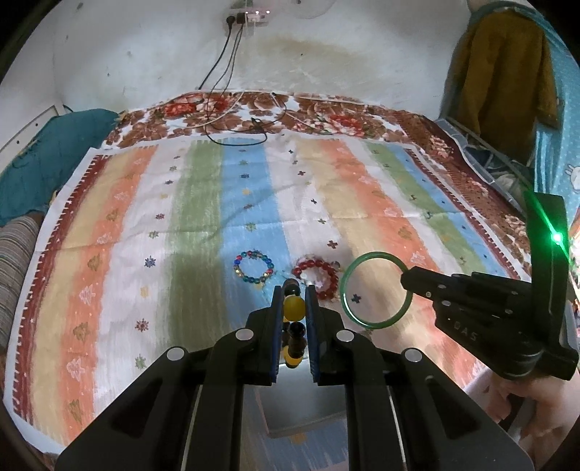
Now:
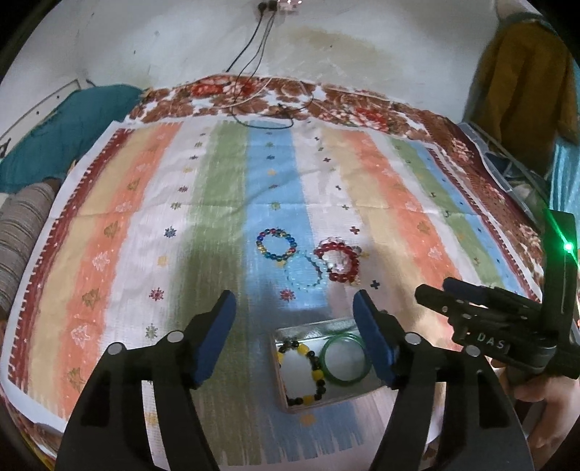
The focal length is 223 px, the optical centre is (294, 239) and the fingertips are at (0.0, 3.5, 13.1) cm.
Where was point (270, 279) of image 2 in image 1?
[249, 303]
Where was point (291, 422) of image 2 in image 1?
[283, 444]
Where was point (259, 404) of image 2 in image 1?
[249, 429]
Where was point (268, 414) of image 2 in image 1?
[259, 437]
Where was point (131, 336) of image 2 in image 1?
[121, 367]
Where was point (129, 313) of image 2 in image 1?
[118, 345]
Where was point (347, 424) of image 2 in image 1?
[339, 440]
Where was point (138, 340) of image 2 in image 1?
[128, 371]
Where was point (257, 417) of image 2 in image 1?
[249, 441]
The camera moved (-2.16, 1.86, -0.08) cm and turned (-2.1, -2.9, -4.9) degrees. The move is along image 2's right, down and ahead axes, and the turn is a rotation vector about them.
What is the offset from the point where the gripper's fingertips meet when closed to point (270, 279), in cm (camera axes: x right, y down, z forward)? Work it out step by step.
Same point in image 1: (249, 303)
Lens distortion: too large to triangulate
Depth by eye ≈ 32.0 cm
Right of the camera ≈ -3.5 cm
Down from the camera ≈ 5.9 cm
Offset = (right, down, depth) - fingertips = (-3.5, 5.9, 32.0) - (0.0, 3.5, 13.1) = (-3.5, 2.4, 18.9) cm
Between the fingers? no
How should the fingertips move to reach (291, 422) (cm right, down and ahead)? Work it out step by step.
Same point in image 1: (283, 444)
Lens distortion: too large to triangulate
Depth by eye ≈ 19.4 cm
Right of the camera ≈ -0.3 cm
Down from the camera ≈ 21.4 cm
Offset = (right, down, depth) - fingertips = (-0.3, 21.4, 19.4) - (0.0, 3.5, 13.1) = (-0.3, 17.9, 6.3) cm
Between the fingers? no
